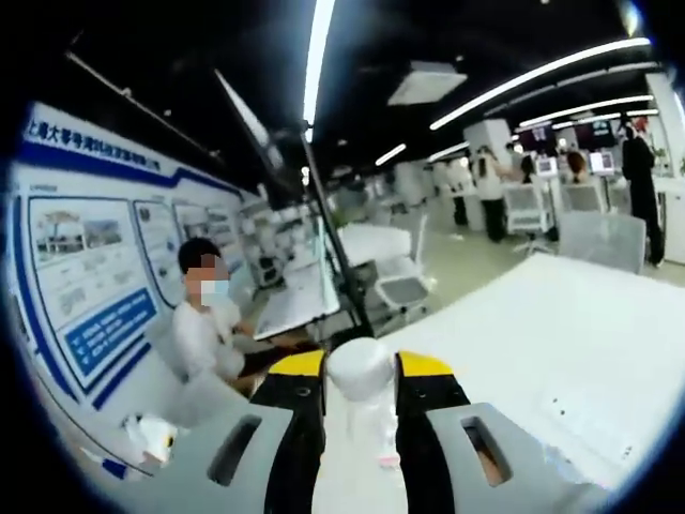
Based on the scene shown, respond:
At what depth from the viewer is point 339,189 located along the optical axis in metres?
4.42

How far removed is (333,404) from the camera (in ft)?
1.40

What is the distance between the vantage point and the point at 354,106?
3.08 m

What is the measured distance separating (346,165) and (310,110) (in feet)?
6.31

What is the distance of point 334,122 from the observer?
3443mm

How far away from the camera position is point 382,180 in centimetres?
441.7

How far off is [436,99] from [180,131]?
3774mm

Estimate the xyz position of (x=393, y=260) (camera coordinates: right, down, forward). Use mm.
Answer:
(327, 96, 1955)

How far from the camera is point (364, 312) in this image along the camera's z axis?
77.2cm

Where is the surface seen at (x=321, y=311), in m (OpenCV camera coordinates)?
(-0.093, 0.169, 0.603)

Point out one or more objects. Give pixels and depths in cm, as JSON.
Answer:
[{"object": "seated person", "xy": [209, 332], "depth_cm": 76.9}]

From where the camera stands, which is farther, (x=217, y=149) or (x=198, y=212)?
(x=217, y=149)

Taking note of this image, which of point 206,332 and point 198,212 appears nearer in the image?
point 206,332

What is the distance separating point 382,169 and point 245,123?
431.5cm

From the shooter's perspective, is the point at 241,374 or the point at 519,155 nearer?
the point at 241,374

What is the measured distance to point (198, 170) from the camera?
9.514ft

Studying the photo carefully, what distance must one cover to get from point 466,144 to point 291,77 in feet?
10.34

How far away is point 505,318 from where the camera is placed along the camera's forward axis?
19.84 inches
